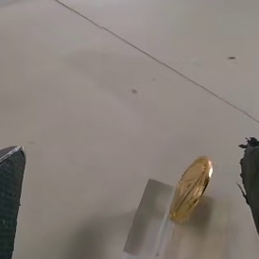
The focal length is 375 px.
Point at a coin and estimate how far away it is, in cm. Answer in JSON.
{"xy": [192, 187], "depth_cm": 12.8}
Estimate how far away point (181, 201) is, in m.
0.131
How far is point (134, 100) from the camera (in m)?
0.185
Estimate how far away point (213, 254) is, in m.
0.128
